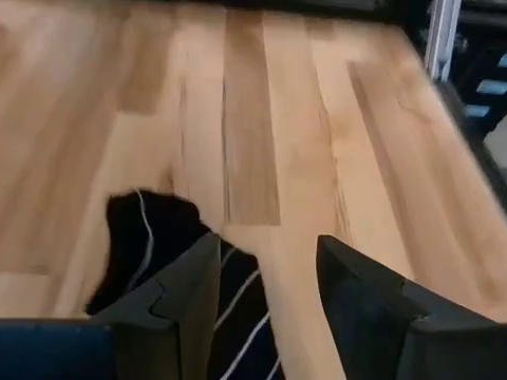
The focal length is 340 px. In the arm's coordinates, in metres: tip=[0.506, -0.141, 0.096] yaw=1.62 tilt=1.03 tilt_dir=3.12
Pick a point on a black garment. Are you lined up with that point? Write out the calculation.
Black garment: at (155, 223)
Spot straight below the gripper: (239, 344)
Gap right in the picture ≈ -0.057 m
Gap up in the picture ≈ 0.075 m
Picture right, in the arm's axes = (cos(yaw), sin(yaw)) = (cos(1.62), sin(1.62)) = (-0.049, 0.999)
Picture up, in the arm's axes = (-sin(yaw), cos(yaw)) = (-0.999, -0.049)
Move = gap right × picture right + gap up × picture up = -0.057 × (-0.049, 0.999) + 0.075 × (-0.999, -0.049) = (-0.072, -0.061) m
New position = tip + move = (0.506, -0.141) + (-0.072, -0.061) = (0.434, -0.202) m
Length of the move = √((-0.072)² + (-0.061)²) = 0.094 m
Lined up (within 0.02 m)? 0.094 ≥ 0.02, so no
